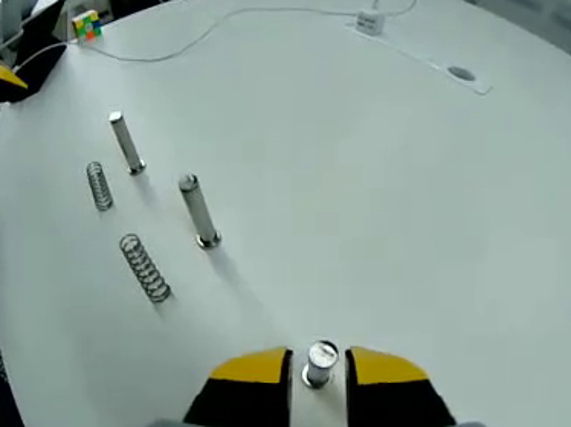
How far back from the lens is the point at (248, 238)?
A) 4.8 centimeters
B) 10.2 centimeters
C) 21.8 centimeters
C

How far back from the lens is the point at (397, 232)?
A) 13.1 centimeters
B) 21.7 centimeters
B

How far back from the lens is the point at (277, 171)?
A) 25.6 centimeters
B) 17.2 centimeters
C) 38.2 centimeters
A

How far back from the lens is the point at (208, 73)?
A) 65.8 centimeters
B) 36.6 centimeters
B

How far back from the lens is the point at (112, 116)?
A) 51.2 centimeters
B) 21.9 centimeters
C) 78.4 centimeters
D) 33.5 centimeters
B

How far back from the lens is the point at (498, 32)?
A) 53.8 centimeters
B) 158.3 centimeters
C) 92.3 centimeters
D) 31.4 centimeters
A

